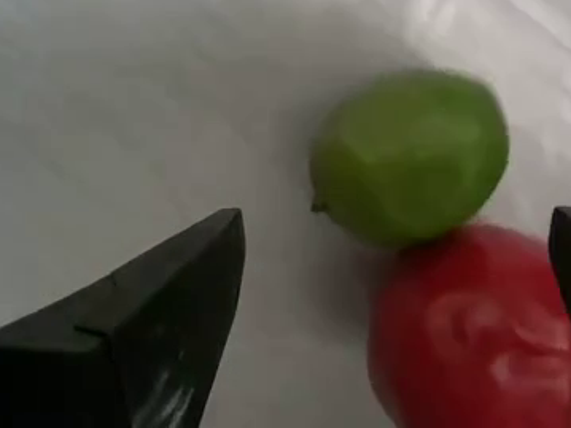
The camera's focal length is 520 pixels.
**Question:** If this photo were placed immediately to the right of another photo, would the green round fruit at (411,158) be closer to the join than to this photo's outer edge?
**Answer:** no

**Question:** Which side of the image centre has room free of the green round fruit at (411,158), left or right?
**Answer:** left

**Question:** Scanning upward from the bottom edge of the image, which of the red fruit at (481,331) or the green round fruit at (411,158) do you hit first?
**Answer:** the red fruit

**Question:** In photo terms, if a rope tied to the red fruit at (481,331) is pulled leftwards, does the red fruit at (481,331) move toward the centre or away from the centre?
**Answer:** toward the centre

